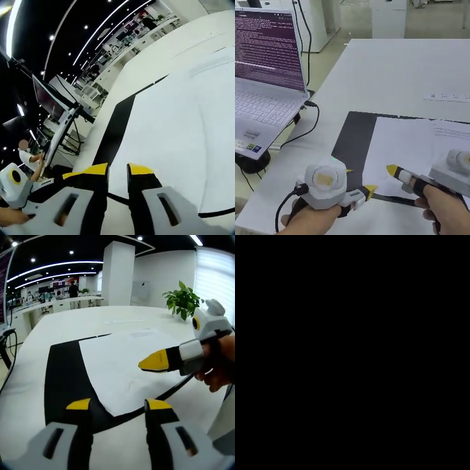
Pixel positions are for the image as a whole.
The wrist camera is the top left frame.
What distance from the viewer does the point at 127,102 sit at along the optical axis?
0.359m

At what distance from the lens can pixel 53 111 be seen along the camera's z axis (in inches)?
20.11

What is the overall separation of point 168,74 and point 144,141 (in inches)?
8.23

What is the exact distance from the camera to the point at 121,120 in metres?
0.315

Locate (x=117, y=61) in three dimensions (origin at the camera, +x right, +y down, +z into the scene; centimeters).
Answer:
(-0.1, -147.6, 244.1)

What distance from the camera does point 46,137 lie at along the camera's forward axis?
108.9 centimetres

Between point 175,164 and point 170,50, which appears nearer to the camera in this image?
point 175,164

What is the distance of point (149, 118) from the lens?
0.215m

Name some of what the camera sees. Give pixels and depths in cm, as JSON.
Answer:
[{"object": "page", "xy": [185, 122], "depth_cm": 13.5}]

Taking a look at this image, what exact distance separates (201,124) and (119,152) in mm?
176

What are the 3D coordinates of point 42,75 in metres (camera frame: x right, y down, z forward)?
(-2.918, -1.672, 3.041)

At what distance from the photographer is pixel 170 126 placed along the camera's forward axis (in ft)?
0.512

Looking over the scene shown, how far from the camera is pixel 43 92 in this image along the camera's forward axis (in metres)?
0.363

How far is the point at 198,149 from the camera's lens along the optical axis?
95 mm

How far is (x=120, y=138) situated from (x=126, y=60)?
3.298 meters

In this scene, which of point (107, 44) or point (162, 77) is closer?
point (162, 77)

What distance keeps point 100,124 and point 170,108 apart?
0.310 m
